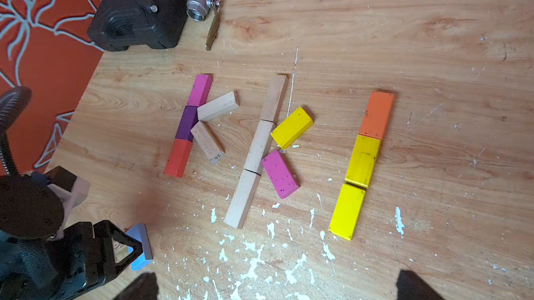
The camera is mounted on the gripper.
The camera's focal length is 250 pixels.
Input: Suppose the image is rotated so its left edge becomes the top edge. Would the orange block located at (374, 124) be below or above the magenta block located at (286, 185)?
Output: Below
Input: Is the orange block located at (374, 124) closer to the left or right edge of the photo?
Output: Right
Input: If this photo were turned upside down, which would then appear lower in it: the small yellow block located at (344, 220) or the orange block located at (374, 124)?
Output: The orange block
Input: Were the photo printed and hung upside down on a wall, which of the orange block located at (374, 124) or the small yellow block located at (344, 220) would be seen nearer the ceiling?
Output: The small yellow block
